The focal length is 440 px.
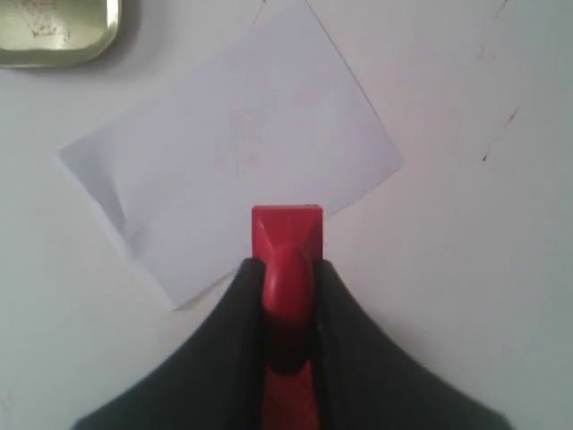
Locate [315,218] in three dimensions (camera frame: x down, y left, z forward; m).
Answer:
(0.006, -0.008, 0.115)

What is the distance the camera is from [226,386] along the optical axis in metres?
0.067

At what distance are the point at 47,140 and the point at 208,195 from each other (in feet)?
0.290

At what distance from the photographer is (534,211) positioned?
0.253 meters

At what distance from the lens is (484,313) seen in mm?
252

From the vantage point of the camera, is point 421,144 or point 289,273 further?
point 421,144

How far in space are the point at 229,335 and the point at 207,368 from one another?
0.035 ft

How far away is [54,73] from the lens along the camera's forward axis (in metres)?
0.235

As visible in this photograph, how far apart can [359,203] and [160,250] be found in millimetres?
112

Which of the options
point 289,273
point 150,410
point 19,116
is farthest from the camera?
point 19,116

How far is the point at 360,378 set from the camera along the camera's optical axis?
69 millimetres

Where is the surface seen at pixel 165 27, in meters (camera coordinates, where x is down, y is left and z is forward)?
(-0.090, 0.064, 0.238)

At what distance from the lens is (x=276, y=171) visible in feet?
0.798

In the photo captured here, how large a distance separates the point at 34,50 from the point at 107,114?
0.049 metres

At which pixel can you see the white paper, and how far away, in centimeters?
(235, 153), 24.2 centimeters

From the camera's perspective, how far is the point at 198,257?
0.241 m

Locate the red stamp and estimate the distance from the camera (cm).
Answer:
(287, 235), 11.3 cm

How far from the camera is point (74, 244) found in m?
0.236

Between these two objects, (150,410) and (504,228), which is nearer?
(150,410)
